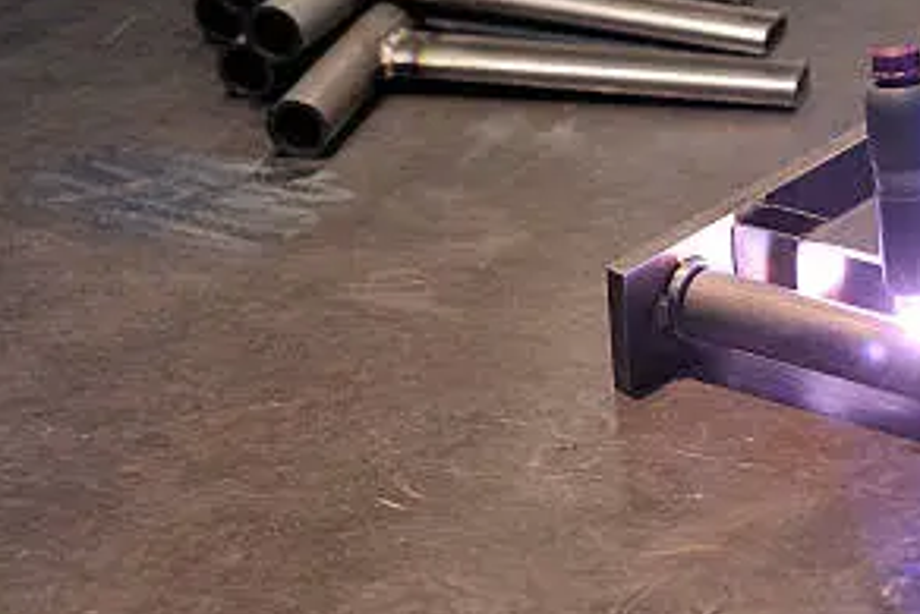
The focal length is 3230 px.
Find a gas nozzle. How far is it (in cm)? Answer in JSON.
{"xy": [908, 174], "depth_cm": 115.7}
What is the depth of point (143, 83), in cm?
153.6
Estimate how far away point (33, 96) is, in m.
1.510
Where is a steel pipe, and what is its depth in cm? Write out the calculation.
Pixel: (505, 67)
Opposite edges: (272, 111), (801, 67)
Size in the image = sqrt((801 - 272)^2 + (111 - 67)^2) = 531 px
True size ≈ 24.8 cm
Depth = focal length * true size / size in the image = 3230 * 24.8 / 531 = 150.9 cm
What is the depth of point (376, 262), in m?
1.329
